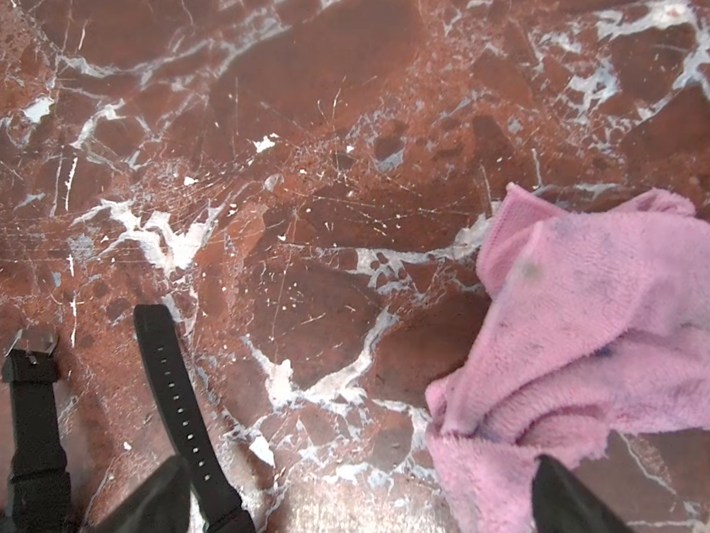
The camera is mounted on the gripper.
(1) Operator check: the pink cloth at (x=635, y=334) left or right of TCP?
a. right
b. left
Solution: a. right
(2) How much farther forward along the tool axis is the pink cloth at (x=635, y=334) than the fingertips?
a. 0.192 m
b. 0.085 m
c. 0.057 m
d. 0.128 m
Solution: b. 0.085 m
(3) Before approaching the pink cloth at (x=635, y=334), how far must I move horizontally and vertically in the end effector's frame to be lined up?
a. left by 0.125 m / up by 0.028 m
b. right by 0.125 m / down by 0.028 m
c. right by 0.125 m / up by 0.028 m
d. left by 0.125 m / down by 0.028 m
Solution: b. right by 0.125 m / down by 0.028 m
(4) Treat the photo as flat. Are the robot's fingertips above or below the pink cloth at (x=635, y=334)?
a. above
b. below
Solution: b. below
